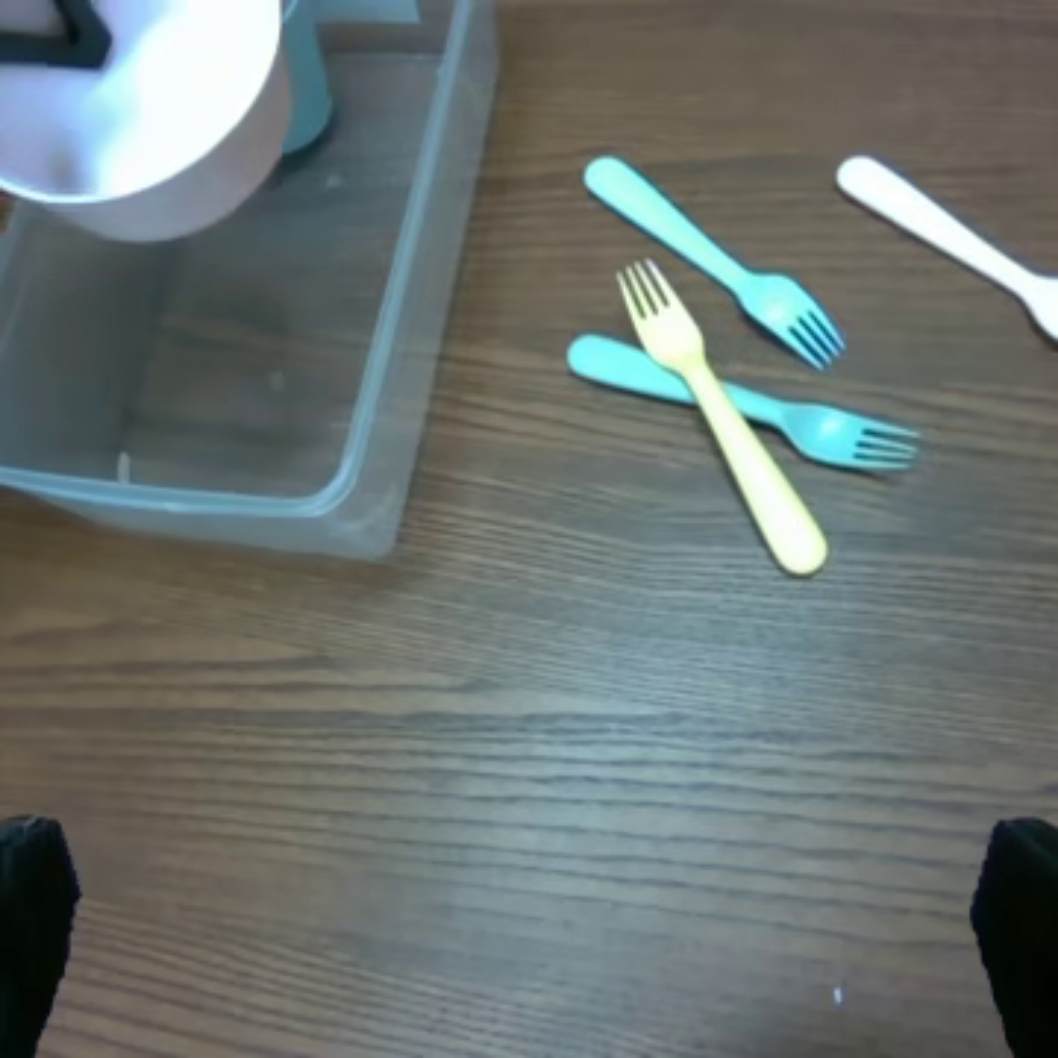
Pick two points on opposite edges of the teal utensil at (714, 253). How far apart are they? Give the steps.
Physical span ≈ 15.8 cm
Endpoints: (593, 159), (839, 351)
Span in pixels = √((839 − 593)² + (351 − 159)²) = 312 px
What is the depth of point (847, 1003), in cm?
35.2
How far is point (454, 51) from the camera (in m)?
0.40
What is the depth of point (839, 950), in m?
0.36
